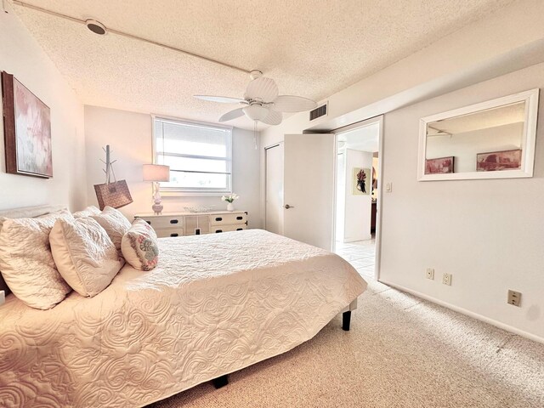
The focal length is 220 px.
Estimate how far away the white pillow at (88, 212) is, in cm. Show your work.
Edge pixels: (74, 217), (97, 207)
Actual size: about 21.6 cm
Size in pixels = sqrt((97 - 74)^2 + (217 - 207)^2) = 25 px
Depth = focal length * actual size / size in pixels = 220 * 21.6 / 25 = 190.1 cm
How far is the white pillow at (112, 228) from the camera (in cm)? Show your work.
Edge pixels: (92, 216), (120, 254)
Actual size: about 32.2 cm
Size in pixels = sqrt((120 - 92)^2 + (254 - 216)^2) = 47 px
Depth = focal length * actual size / size in pixels = 220 * 32.2 / 47 = 150.7 cm
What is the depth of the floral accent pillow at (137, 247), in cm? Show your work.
Edge pixels: (139, 217), (139, 270)
Actual size: about 33.0 cm
Size in pixels = 270 - 217 = 53 px
Depth = focal length * actual size / size in pixels = 220 * 33.0 / 53 = 137.0 cm
